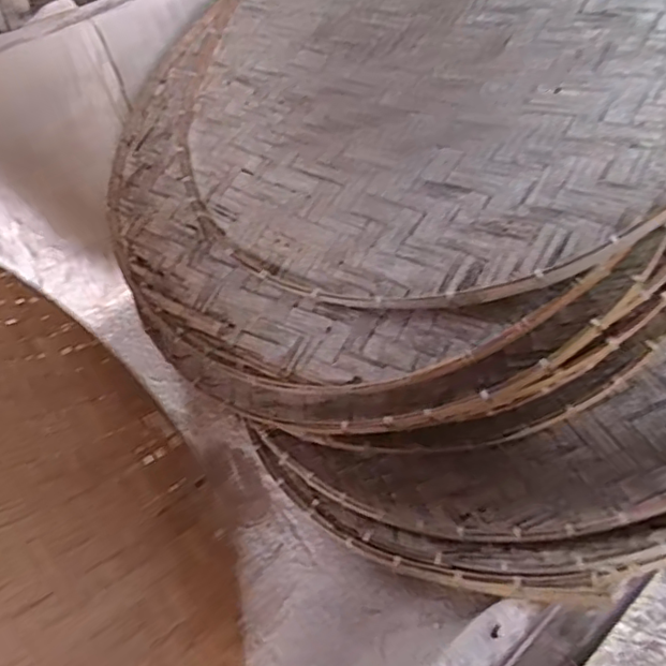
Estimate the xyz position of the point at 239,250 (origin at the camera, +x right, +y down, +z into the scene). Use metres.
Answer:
(-0.120, -0.105, 0.795)

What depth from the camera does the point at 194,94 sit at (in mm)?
915

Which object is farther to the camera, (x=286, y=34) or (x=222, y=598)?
(x=286, y=34)

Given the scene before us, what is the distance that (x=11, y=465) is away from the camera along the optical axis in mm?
638

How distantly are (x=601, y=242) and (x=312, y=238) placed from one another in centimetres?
30.9

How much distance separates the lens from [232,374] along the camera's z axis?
2.419ft

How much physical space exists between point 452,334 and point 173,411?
1.447 ft

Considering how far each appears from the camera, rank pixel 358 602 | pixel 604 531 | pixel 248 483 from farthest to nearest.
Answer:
pixel 248 483 → pixel 358 602 → pixel 604 531

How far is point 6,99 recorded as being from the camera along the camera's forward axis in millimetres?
896

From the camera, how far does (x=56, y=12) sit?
3.006 feet

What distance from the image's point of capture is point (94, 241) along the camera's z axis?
1.013 metres

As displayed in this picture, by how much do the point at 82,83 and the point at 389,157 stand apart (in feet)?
1.762

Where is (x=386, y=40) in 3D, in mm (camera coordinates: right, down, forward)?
(69, -390, 833)

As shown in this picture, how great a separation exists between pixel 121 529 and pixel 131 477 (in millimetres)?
85

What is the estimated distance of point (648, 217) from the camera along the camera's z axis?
62.8cm

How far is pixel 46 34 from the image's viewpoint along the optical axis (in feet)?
2.999

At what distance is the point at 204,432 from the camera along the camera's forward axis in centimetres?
89.5

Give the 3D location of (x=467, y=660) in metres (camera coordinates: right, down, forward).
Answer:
(0.120, 0.302, 0.649)

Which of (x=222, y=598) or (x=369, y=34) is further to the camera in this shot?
(x=369, y=34)

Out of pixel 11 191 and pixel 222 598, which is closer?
pixel 222 598

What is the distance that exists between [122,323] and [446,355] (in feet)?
1.912

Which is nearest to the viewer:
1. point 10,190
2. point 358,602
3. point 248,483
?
point 358,602

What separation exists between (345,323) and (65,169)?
566mm
